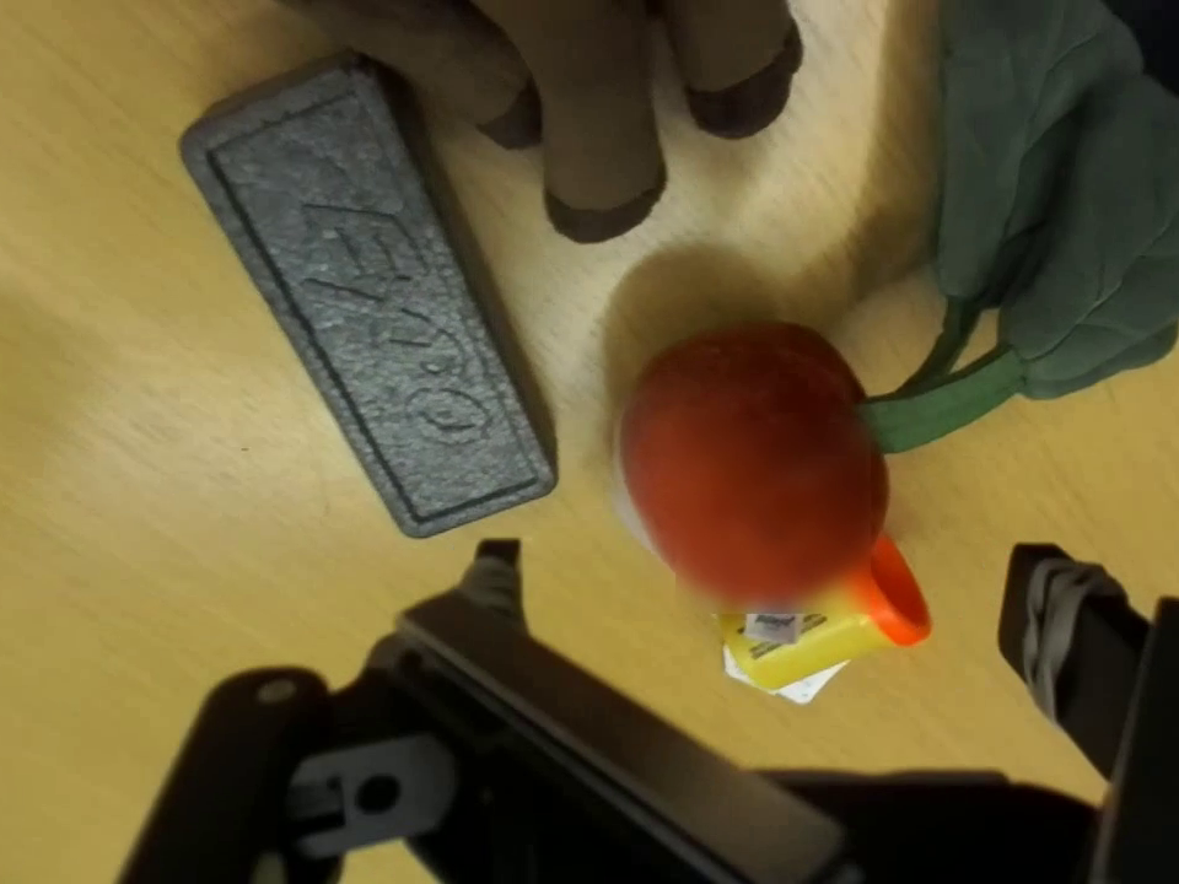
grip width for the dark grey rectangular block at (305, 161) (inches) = 2
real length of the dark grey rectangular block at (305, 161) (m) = 0.13
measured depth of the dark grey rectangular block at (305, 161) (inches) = 8
